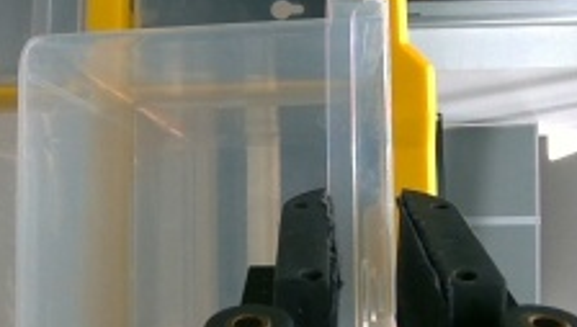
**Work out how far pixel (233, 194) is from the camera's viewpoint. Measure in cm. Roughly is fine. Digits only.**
18

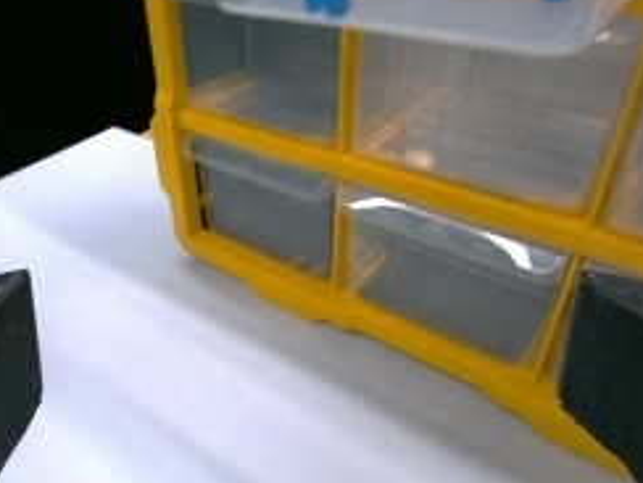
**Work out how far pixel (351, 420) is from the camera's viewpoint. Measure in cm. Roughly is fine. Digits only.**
31

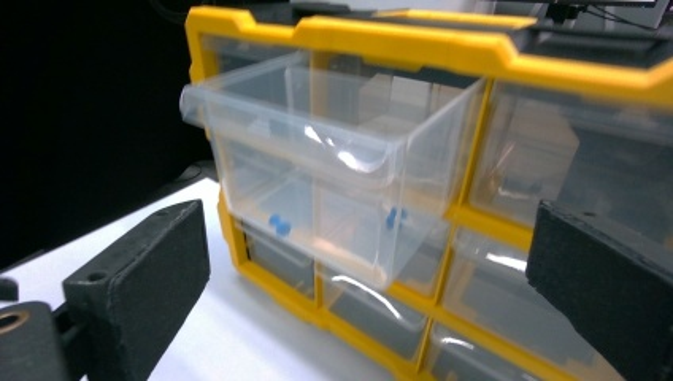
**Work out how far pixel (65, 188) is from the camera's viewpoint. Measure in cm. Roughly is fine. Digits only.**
128

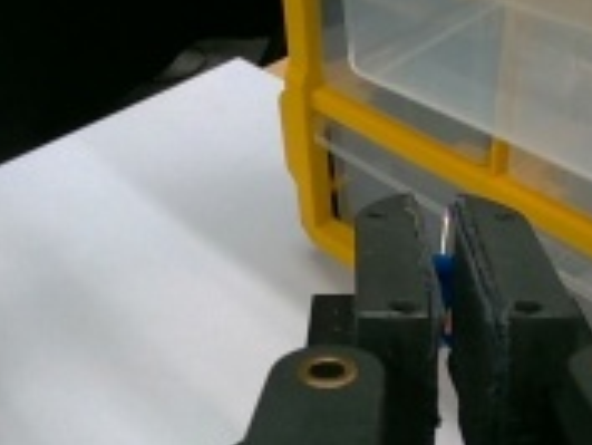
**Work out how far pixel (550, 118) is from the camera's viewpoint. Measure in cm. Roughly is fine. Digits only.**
17

